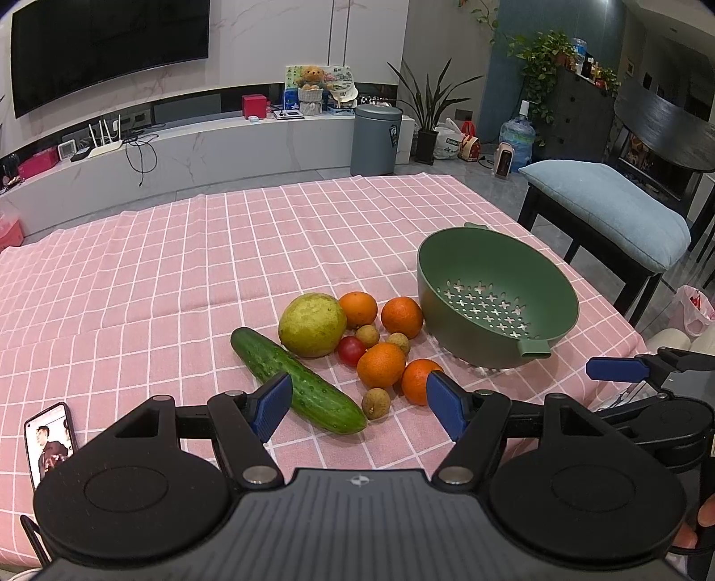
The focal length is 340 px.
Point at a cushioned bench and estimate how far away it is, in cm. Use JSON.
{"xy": [612, 210], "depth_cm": 53.1}
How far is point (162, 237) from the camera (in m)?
0.475
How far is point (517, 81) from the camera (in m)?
1.857
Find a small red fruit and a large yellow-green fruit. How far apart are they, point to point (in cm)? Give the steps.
Small red fruit: pixel (351, 349), depth ≈ 30.5 cm
Large yellow-green fruit: pixel (311, 325), depth ≈ 28.8 cm
Offset across the image ≈ 4.1 cm
Depth offset = 30.5 − 28.8 = 1.7 cm
Total distance = √(offset across the image² + depth offset²) = √(4.1² + 1.7²) = 4.4 cm
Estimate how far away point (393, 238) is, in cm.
52.1
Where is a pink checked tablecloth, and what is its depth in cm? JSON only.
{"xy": [178, 267], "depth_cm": 42.1}
